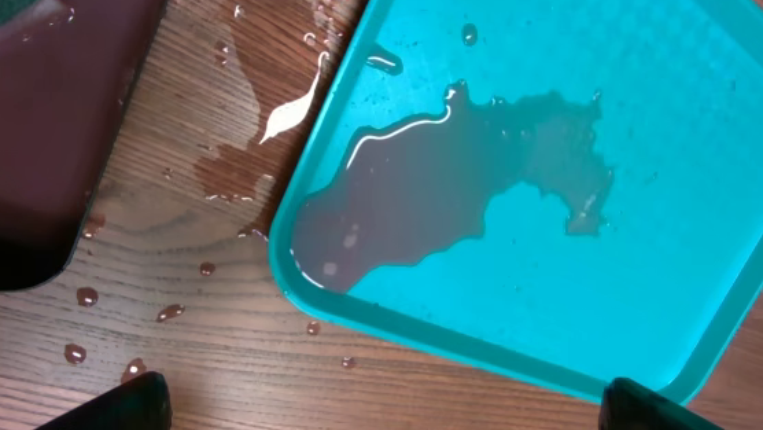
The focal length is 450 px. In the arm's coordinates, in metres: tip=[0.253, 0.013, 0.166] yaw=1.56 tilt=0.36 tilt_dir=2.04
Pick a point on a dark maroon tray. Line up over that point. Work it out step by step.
Dark maroon tray: at (41, 74)
Going straight down, the gripper lands at: (287, 217)
Gap right in the image: about -0.106 m
Gap up in the image: about 0.072 m
Image right, in the arm's axes = (cos(yaw), sin(yaw)) = (cos(1.56), sin(1.56)) = (0.011, 1.000)
Image up, in the arm's axes = (-sin(yaw), cos(yaw)) = (-1.000, 0.011)
Move = gap right * image right + gap up * image up = -0.106 * (0.011, 1.000) + 0.072 * (-1.000, 0.011) = (-0.073, -0.105) m
Goal = tip + move = (0.253, 0.013) + (-0.073, -0.105) = (0.180, -0.092) m
Length of the move = sqrt((-0.073)^2 + (-0.105)^2) = 0.128 m
Lined up to begin with (within 0.02 m)? 0.128 >= 0.02, so no
